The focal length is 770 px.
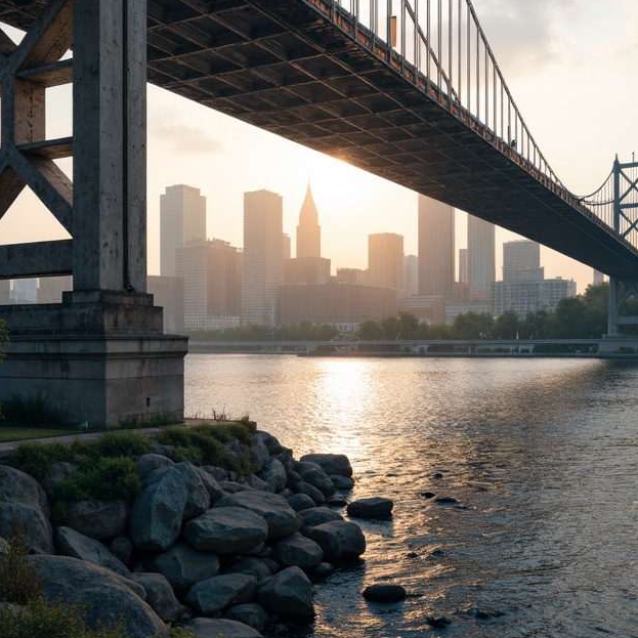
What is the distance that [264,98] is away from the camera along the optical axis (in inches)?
1710

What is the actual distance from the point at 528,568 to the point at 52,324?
12075 mm

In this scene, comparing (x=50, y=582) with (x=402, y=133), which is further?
(x=402, y=133)

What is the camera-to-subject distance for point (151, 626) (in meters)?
9.91

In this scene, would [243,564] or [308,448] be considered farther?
[308,448]

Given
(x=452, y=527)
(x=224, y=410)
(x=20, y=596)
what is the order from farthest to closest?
(x=224, y=410), (x=452, y=527), (x=20, y=596)

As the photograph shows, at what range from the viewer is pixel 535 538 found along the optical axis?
754 inches

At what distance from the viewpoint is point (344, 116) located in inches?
1860

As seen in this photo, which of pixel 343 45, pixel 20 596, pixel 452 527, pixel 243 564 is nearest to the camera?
pixel 20 596

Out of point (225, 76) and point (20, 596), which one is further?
point (225, 76)

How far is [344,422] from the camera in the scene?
1772 inches

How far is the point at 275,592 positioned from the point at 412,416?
3452cm

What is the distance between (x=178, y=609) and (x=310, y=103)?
36.1 m

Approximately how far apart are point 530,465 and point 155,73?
2581 cm

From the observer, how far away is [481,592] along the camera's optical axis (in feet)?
50.5

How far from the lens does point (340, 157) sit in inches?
2351

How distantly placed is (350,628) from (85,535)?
474 cm

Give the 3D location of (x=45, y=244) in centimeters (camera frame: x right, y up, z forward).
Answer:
(-688, 190, 1946)

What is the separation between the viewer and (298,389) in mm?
71225

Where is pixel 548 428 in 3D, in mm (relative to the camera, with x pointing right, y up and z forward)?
(11852, -5607, 40192)

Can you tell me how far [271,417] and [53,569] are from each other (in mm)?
36849

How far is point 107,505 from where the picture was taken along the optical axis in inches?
540

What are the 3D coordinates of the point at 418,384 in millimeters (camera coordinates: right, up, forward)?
(9962, -6468, 77817)
